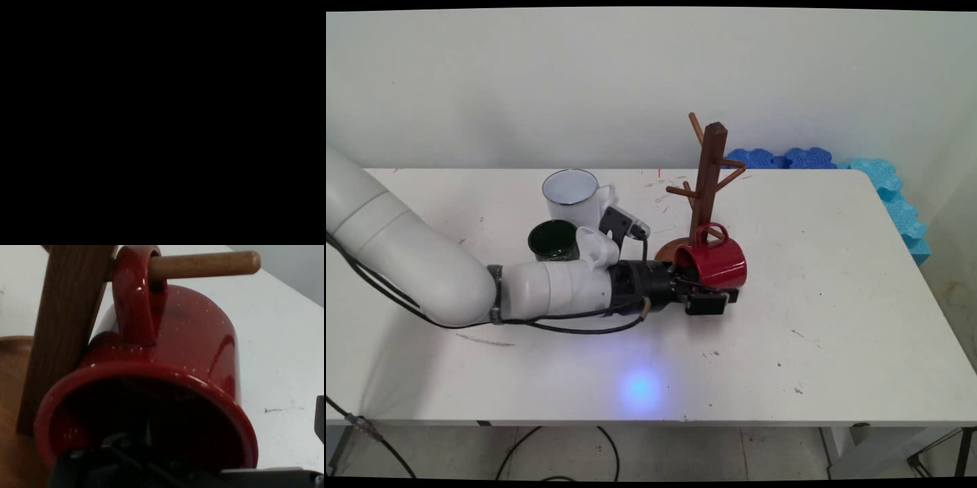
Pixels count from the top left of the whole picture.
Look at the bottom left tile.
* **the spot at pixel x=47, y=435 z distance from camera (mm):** 168
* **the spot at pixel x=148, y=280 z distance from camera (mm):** 155
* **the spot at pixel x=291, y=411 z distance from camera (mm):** 365
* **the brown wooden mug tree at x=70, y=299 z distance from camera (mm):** 161
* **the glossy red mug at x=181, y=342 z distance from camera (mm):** 160
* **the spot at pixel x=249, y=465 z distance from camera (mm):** 167
